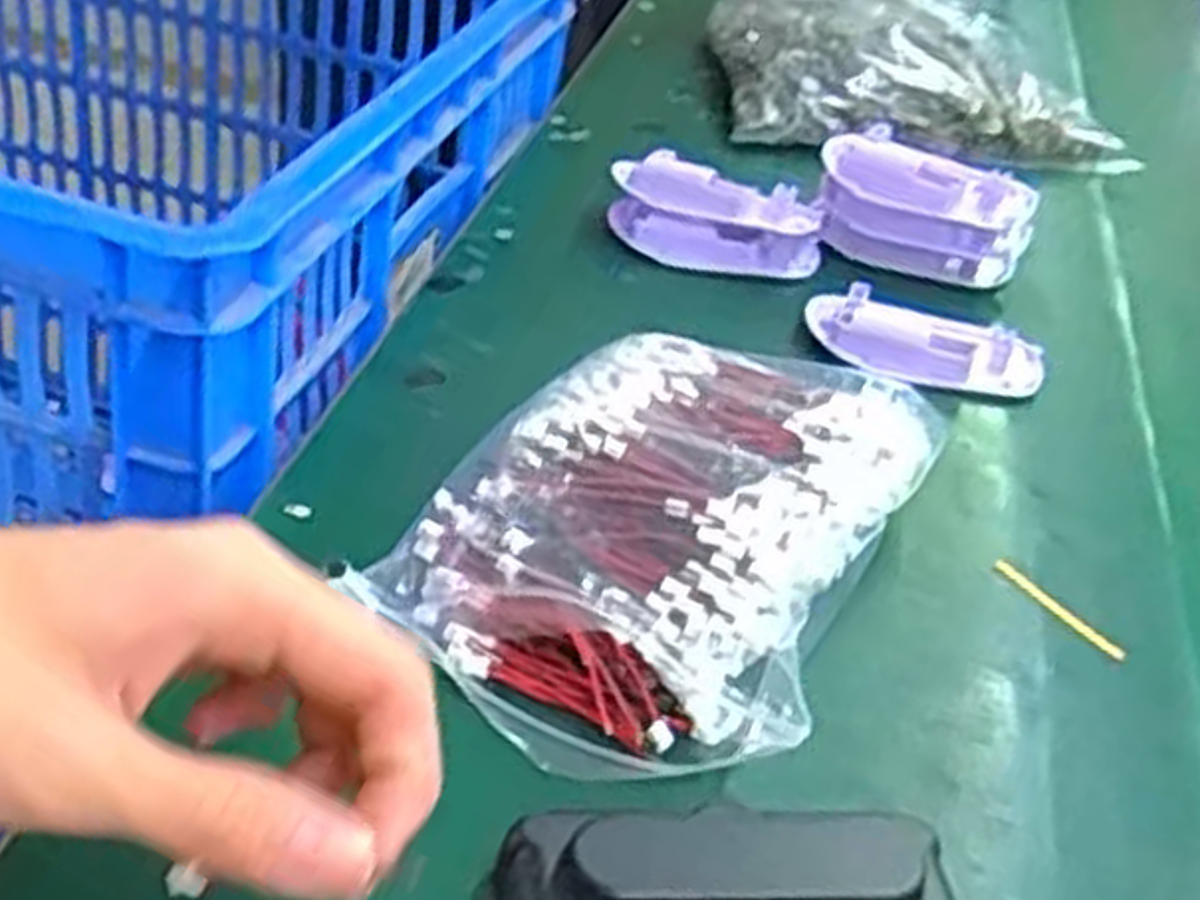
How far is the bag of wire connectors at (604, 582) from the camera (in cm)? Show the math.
Edge pixels: (886, 379), (528, 761)
Real span ≈ 16.7 cm
Span in the image = √((886 - 528)² + (761 - 379)²) = 524 px
Focal length ≈ 1440 px
Distance = focal length · real span / span in the image = 1440 · 16.7 / 524 = 45.9 cm
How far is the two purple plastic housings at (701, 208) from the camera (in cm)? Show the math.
Edge pixels: (611, 201), (820, 263)
Real span ≈ 10.1 cm
Span in the image = √((820 - 611)² + (263 - 201)²) = 218 px
Distance = focal length · real span / span in the image = 1440 · 10.1 / 218 = 66.7 cm
